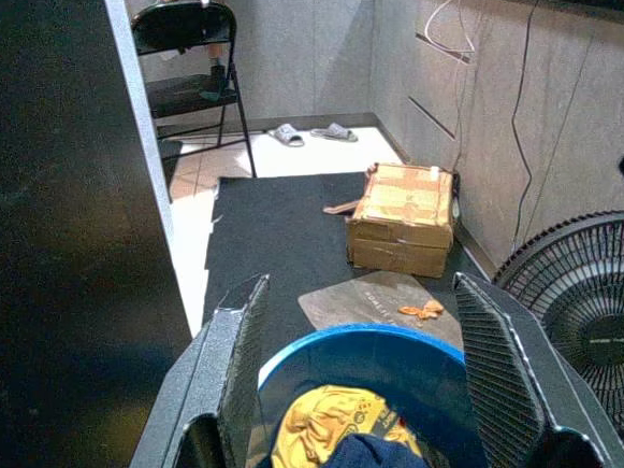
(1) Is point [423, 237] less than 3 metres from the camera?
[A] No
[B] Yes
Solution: [B]
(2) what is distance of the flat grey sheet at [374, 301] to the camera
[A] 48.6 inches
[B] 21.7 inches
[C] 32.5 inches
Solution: [A]
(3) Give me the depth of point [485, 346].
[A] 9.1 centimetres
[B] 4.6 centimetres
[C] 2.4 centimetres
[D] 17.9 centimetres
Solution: [A]
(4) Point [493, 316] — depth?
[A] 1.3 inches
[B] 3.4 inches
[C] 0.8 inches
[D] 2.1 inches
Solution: [B]
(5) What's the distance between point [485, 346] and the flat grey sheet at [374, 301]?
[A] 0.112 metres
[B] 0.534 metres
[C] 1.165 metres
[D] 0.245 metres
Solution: [C]
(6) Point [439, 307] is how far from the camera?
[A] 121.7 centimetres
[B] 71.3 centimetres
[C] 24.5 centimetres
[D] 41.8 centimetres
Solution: [A]
